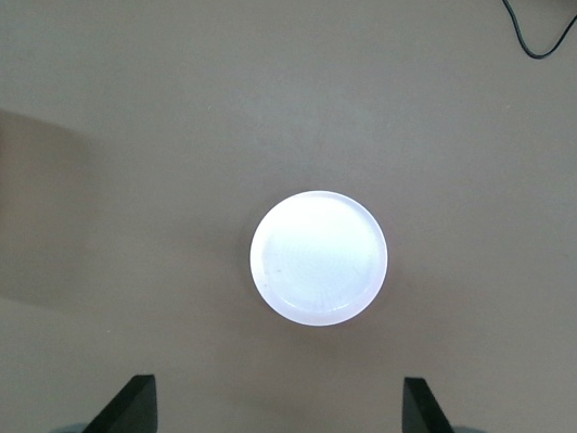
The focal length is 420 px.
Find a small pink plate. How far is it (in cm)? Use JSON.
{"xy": [318, 257], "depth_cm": 57.6}
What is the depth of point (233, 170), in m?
0.573
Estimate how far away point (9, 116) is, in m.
0.569
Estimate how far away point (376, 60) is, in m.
0.552
